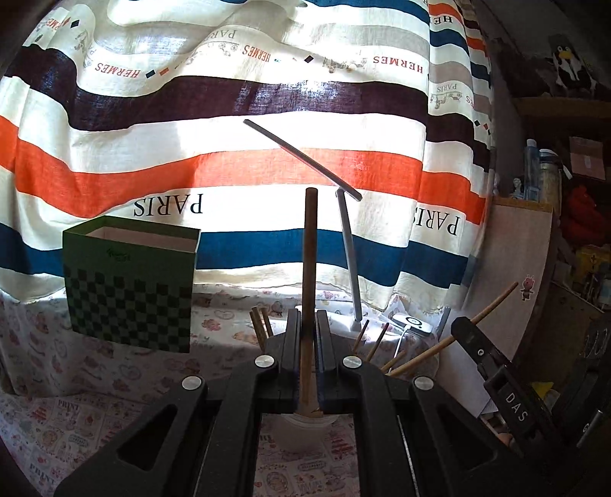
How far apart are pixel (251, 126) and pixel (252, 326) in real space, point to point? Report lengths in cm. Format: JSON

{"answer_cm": 32.5}

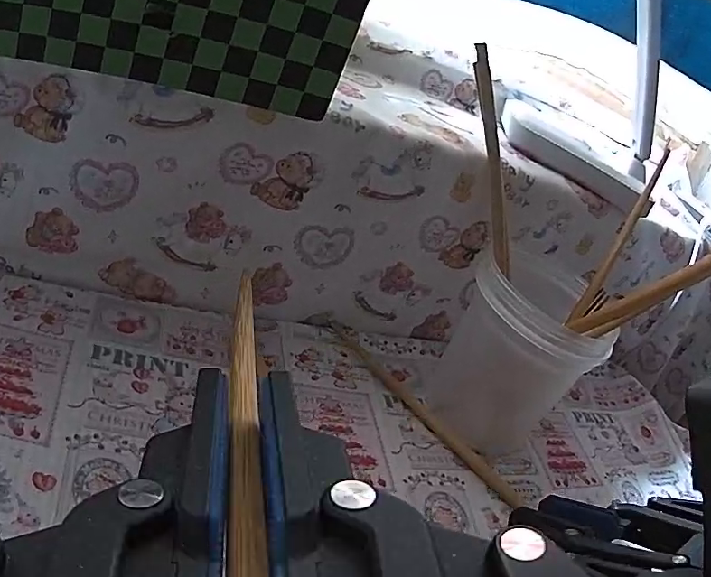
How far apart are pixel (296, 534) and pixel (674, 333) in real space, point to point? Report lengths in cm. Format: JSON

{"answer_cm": 53.4}

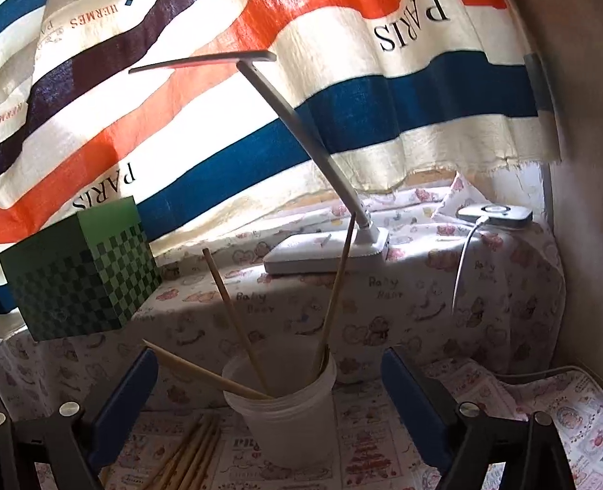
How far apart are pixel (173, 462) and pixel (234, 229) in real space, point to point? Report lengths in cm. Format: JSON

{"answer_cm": 29.8}

